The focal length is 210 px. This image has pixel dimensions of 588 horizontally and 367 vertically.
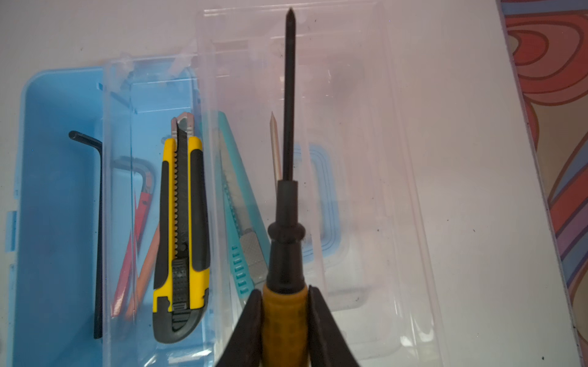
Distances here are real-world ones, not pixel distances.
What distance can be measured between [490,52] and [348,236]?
1.033 ft

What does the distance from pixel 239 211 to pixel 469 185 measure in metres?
0.290

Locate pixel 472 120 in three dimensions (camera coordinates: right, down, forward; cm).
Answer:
(25.3, -7.8, 27.3)

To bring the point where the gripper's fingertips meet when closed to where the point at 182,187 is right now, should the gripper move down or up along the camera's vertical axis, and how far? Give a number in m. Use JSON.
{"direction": "up", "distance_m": 0.046}

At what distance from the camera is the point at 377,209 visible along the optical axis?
0.254m

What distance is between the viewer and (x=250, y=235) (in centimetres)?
16.2

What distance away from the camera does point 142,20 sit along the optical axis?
27.9 centimetres

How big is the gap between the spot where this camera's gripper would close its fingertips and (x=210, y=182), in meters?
0.105

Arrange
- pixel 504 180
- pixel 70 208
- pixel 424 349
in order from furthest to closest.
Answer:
pixel 504 180
pixel 424 349
pixel 70 208

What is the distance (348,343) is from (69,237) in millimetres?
314

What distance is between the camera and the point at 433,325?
9.35 inches

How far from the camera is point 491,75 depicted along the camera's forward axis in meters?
0.282

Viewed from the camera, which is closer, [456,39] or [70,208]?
[70,208]

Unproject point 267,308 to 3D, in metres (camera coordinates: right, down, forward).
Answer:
(-0.006, 0.047, 0.082)

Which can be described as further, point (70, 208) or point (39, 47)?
point (39, 47)

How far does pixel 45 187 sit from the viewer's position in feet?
0.622

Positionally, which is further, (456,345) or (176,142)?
(456,345)

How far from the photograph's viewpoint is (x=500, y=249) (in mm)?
251

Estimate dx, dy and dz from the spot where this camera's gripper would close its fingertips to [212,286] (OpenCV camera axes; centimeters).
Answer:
(-5.3, 2.5, 6.5)

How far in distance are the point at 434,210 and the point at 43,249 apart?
1.344 feet

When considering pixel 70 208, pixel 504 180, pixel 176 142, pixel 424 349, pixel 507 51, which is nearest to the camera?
pixel 176 142

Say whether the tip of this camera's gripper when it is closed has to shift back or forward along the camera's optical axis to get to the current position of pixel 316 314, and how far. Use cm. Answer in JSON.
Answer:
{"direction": "back", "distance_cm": 2.0}

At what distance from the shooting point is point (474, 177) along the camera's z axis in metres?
0.262

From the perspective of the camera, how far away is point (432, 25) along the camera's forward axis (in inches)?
11.43

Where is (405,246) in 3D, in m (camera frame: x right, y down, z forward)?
(0.149, 0.073, 0.249)

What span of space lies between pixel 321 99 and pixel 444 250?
9.15 inches

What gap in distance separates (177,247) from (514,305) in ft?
1.234
